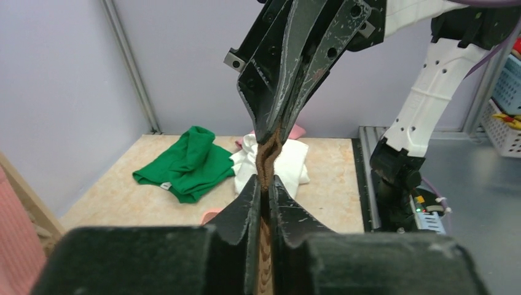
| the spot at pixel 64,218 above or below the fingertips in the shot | below |
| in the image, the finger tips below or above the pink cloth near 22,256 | above |
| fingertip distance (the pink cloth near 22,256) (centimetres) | 21 |
